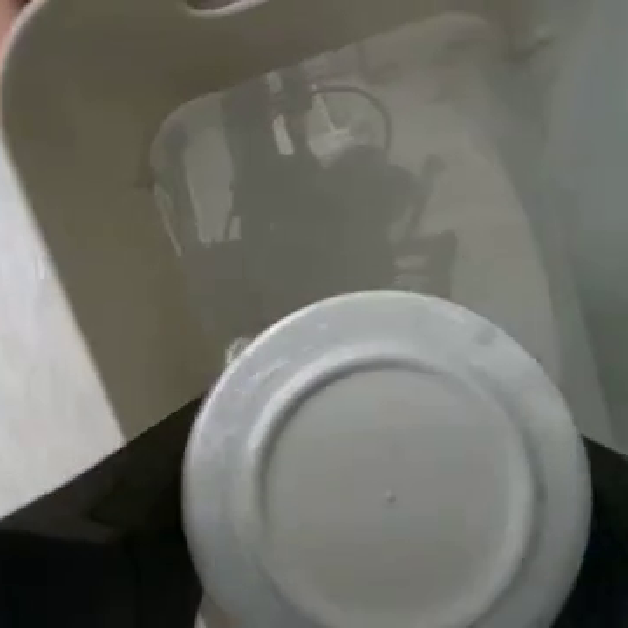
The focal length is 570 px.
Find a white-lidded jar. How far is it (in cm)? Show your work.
Position in the image: (389, 475)
Opposite edges: (185, 458), (587, 458)
Span in pixels = 587 − 185 = 402 px
Real span ≈ 4.6 cm
Depth = focal length × real span / span in pixels = 570 × 4.6 / 402 = 6.5 cm
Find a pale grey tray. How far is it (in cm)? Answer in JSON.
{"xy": [89, 262], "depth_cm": 13.2}
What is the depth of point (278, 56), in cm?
17.5
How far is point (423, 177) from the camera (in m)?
0.190
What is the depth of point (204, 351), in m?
0.193
